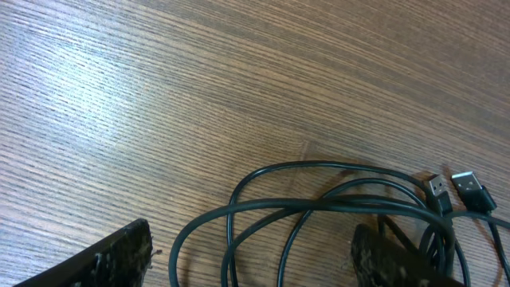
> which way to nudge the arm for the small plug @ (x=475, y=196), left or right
right
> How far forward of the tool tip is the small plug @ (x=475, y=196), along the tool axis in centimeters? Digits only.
6.9
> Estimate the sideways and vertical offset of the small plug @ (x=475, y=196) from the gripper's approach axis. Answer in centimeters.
right: 14.9, then down: 3.5
